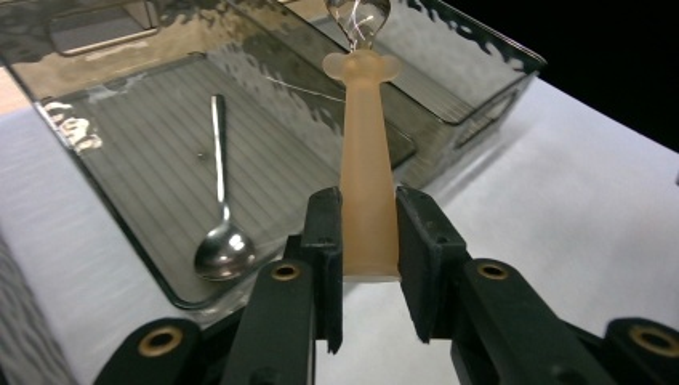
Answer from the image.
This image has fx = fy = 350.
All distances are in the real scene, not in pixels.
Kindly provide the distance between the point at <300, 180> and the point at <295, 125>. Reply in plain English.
roughly 5.2 centimetres

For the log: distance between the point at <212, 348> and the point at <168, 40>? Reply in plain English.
Roughly 34.1 centimetres.

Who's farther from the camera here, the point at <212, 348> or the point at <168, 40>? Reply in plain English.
The point at <168, 40> is further away.

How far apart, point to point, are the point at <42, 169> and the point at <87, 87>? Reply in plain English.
Roughly 9.2 centimetres in a straight line.

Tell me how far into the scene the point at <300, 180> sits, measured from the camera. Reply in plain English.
27.3 centimetres from the camera.

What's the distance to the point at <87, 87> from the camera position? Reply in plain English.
Approximately 29.7 centimetres.

